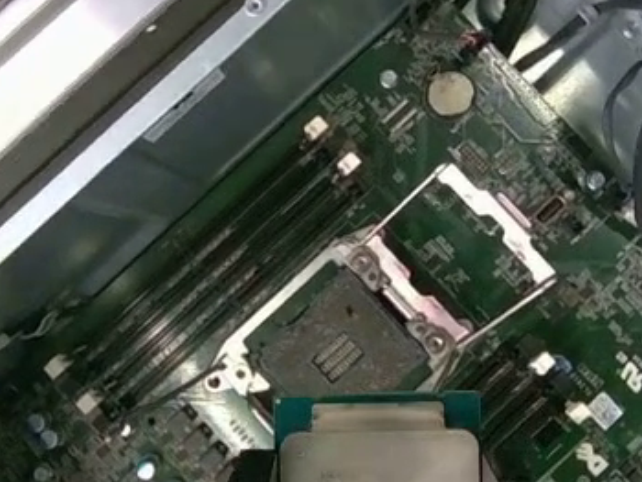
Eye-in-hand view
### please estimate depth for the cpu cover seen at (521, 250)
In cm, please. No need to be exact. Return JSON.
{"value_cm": 27}

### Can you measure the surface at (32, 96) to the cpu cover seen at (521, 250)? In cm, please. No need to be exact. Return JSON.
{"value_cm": 24}

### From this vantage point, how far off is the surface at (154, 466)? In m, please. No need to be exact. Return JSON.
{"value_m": 0.31}

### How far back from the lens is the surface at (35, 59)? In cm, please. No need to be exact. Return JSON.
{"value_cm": 35}

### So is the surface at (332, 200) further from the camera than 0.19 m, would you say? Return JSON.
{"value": true}

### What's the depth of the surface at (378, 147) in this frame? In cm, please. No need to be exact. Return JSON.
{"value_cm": 32}

